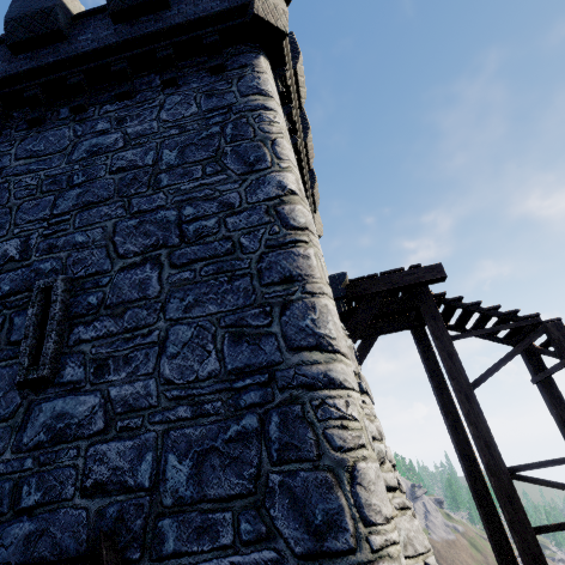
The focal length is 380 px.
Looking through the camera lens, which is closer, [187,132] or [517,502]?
[187,132]

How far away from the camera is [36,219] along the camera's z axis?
20.9ft

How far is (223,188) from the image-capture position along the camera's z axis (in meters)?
5.99

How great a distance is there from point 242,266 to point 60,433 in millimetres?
3025

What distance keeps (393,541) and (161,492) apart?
2375 millimetres

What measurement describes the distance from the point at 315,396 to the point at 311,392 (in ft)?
0.21

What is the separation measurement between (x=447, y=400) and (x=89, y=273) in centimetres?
859

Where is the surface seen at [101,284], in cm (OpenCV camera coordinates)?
(-268, 2, 552)

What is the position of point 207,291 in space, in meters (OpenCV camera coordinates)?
(-1.03, 0.11, 5.18)

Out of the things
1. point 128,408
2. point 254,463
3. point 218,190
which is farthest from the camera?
point 218,190

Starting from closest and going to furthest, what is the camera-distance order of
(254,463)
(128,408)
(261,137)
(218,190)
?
(254,463)
(128,408)
(218,190)
(261,137)

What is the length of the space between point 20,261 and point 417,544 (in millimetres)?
6614

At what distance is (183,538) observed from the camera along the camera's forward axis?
13.0 ft

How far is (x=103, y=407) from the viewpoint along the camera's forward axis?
4.68 m

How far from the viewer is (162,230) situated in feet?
19.0

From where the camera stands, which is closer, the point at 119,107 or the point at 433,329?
the point at 119,107

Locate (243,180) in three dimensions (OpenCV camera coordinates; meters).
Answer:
(-0.63, -1.65, 6.00)

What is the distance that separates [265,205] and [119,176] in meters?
2.84

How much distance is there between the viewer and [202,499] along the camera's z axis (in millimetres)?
4076

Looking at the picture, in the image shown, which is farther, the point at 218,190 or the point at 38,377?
the point at 218,190

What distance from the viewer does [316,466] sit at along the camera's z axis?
160 inches

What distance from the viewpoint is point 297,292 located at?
496cm

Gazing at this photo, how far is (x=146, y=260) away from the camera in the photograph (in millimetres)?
5588
